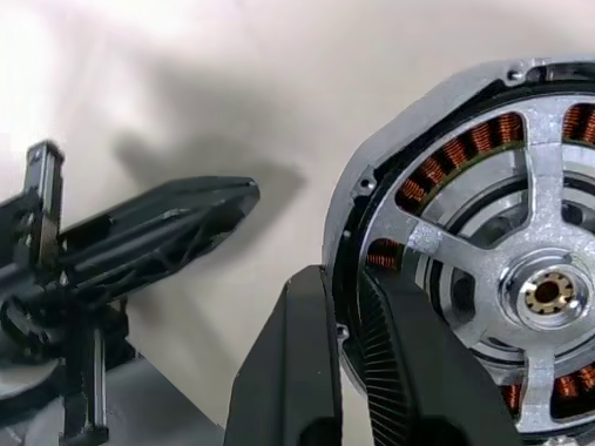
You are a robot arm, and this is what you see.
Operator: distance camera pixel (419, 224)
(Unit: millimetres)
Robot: 90mm
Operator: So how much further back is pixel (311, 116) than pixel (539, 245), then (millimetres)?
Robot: 95mm
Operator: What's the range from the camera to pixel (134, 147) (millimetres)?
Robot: 227mm
